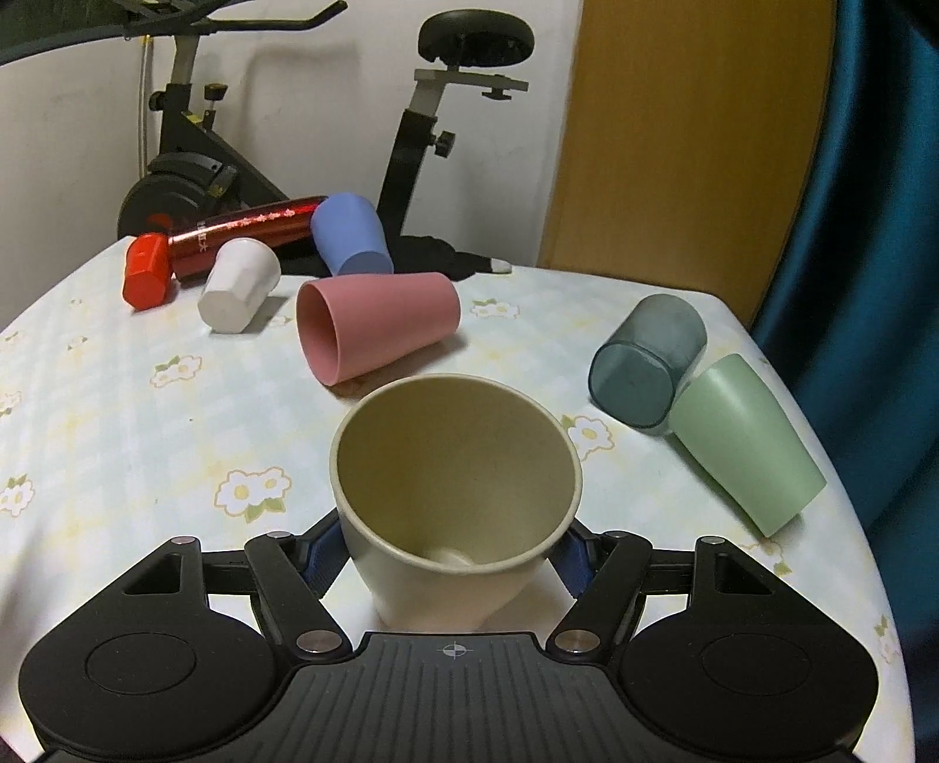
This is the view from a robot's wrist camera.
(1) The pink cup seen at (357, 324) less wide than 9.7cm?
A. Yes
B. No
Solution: A. Yes
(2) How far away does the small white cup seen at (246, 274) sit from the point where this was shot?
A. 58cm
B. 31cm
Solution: B. 31cm
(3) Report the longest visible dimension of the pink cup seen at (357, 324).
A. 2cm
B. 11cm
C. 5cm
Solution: B. 11cm
